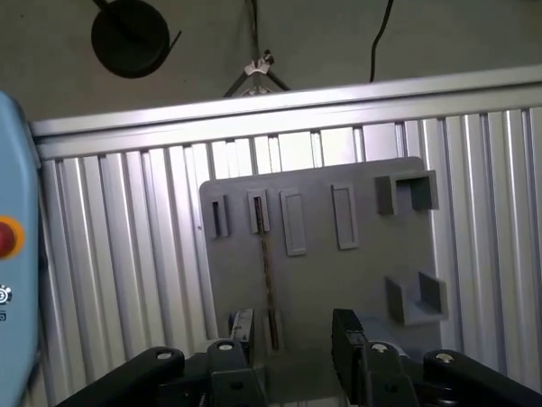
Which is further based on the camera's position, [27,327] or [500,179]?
[500,179]

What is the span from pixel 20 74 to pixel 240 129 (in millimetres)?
1147

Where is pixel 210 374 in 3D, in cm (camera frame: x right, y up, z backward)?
(-1.7, -4.7, -9.6)

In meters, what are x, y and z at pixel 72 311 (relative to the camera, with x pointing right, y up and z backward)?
(-0.187, -0.102, -0.327)

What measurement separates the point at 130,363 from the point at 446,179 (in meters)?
0.321

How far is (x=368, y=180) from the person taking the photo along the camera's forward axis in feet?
1.067

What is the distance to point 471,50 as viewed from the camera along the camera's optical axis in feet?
3.715

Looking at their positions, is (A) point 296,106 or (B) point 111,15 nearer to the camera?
(A) point 296,106

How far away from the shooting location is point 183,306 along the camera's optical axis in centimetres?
33.1

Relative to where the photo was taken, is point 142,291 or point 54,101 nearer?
point 142,291

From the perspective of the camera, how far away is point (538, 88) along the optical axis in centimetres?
33.6

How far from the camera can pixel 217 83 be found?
1115mm

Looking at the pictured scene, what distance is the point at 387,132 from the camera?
0.333 m

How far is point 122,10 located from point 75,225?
992 millimetres

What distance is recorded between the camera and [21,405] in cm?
32.8

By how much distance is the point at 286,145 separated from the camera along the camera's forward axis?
0.330 meters

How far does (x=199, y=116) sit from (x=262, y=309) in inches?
7.30

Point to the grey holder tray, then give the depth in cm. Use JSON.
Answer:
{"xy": [363, 272], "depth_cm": 32.8}
